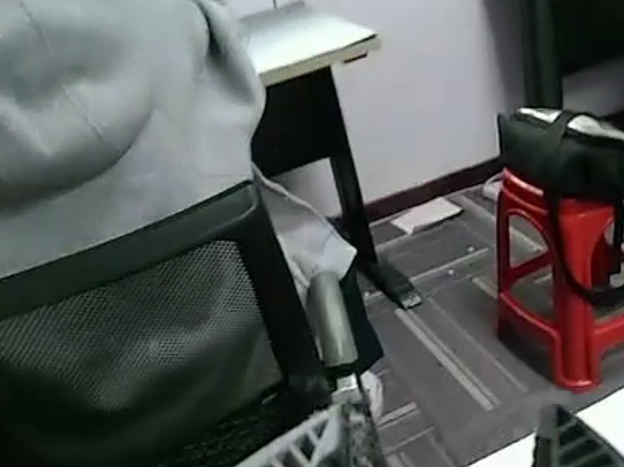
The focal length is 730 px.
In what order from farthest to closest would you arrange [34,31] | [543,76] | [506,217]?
[543,76]
[506,217]
[34,31]

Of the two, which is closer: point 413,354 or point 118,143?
point 118,143

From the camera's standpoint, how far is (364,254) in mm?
2064

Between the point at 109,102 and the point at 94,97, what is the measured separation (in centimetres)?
1.2

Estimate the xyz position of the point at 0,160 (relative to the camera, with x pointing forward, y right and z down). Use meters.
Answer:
(0.612, -0.245, -0.056)

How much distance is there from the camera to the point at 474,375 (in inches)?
64.59

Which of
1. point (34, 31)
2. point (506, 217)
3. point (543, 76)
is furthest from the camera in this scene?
point (543, 76)

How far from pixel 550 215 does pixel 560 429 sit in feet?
4.634

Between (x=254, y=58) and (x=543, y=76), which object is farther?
(x=543, y=76)

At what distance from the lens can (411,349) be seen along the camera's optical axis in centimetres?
176.0

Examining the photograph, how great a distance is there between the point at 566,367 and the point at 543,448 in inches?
59.89

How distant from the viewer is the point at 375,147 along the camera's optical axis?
242.0 centimetres

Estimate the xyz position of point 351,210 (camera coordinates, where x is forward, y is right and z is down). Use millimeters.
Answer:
(1998, 108, -62)

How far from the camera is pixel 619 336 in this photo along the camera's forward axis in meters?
1.512

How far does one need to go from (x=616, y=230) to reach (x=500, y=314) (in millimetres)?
392

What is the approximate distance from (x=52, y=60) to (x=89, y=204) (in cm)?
12.0

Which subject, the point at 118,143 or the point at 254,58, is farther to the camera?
the point at 254,58

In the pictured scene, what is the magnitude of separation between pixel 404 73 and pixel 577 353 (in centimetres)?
118.4

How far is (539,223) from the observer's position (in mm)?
1505

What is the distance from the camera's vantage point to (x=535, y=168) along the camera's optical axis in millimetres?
1459

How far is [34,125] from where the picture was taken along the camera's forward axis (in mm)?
621

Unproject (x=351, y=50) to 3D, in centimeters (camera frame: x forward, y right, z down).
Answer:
(167.2, 9.0, -40.8)

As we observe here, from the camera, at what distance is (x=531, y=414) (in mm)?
1513
